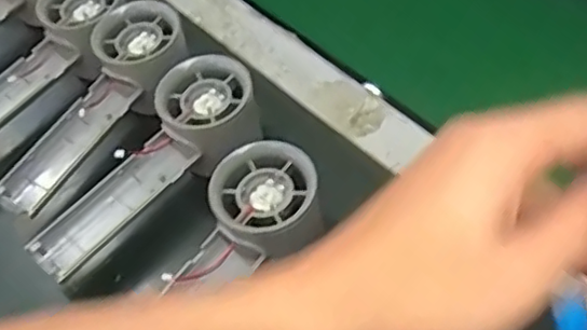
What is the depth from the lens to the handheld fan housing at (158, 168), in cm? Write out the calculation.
Edges: (28, 250), (250, 76)
True size parallel to the image plane: about 16.8 cm
Size in the image = sqrt((250 - 28)^2 + (250 - 76)^2) = 282 px
Focal length: about 670 px
Distance from the camera = focal length * true size / size in the image = 670 * 16.8 / 282 = 39.9 cm
